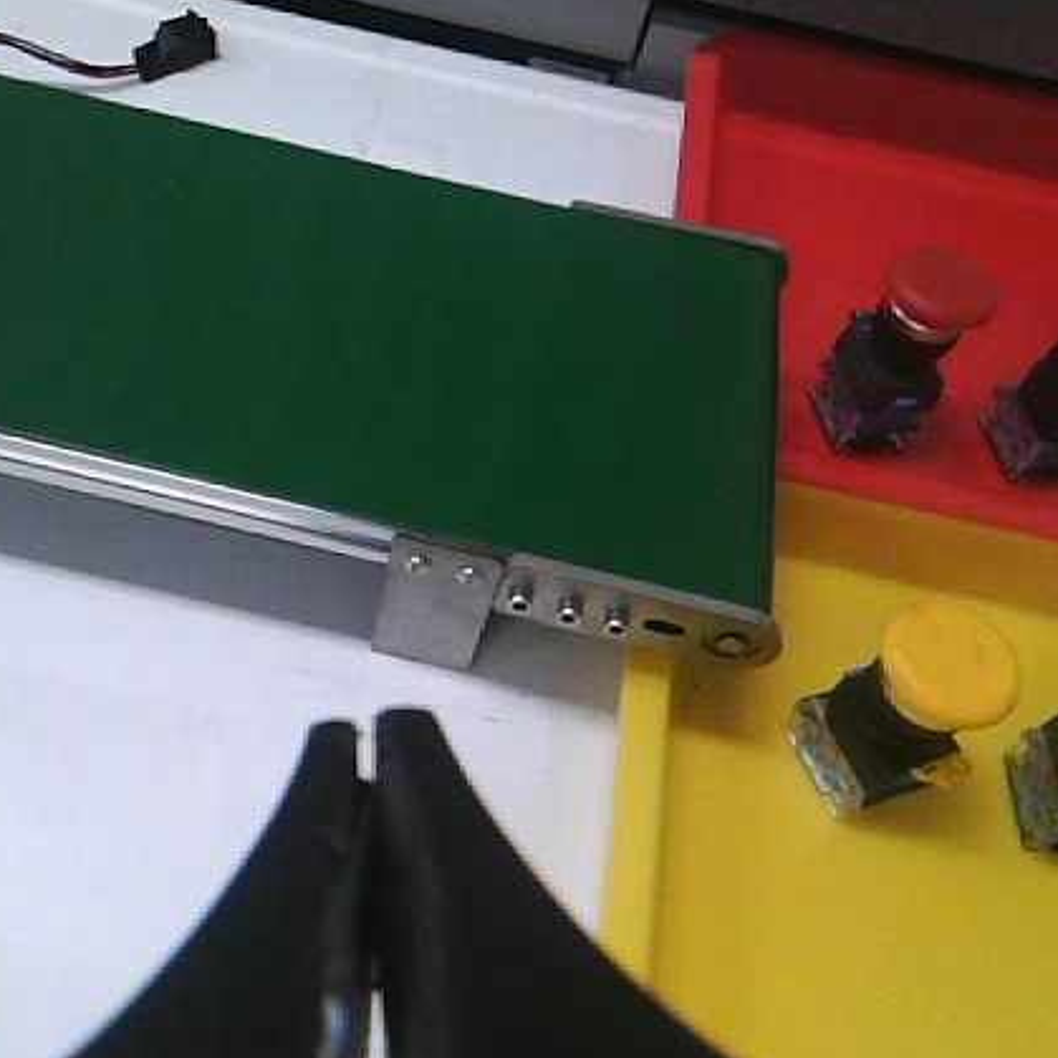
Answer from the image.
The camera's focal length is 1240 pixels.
Would cropping away the left half of this picture keep the part of the yellow tray at pixel (890, 958) in view? Answer: yes
Which way, right or left, is the wrong direction to pan the camera to centre the red tray at pixel (844, 155)? Answer: left
